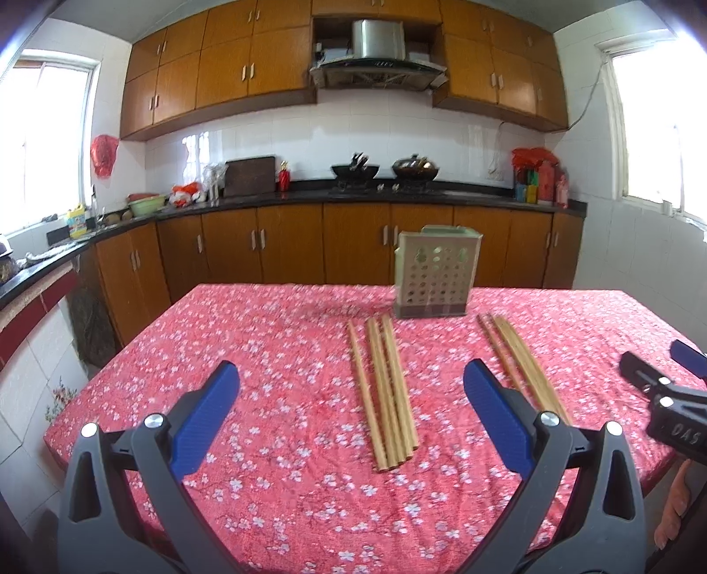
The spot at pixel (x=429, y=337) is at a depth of 0.381 meters.
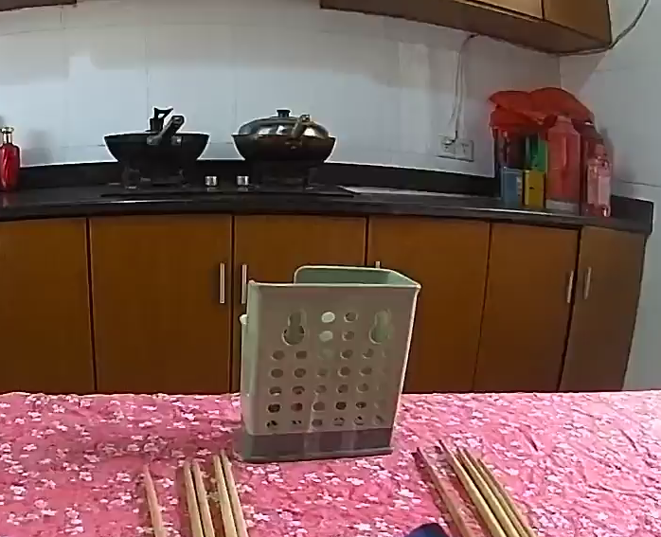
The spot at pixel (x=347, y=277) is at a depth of 0.479 meters.
